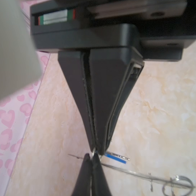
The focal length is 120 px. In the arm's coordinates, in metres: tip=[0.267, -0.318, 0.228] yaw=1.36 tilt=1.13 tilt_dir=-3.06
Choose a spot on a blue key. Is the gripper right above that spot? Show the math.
Blue key: pixel (116, 158)
Where the gripper would land: (146, 169)
Error right in the image ≈ -0.065 m
Error up in the image ≈ 0.022 m
Image right, in the arm's axes = (cos(yaw), sin(yaw)) = (cos(1.36), sin(1.36)) = (0.209, 0.978)
Image up, in the arm's axes = (-sin(yaw), cos(yaw)) = (-0.978, 0.209)
Move = error right · image right + error up · image up = -0.065 · (0.209, 0.978) + 0.022 · (-0.978, 0.209) = (-0.035, -0.059) m
New position = tip + move = (0.267, -0.318) + (-0.035, -0.059) = (0.232, -0.377) m
Distance to move = √((-0.035)² + (-0.059)²) = 0.069 m
Lined up (within 0.02 m)? 0.069 ≥ 0.02, so no
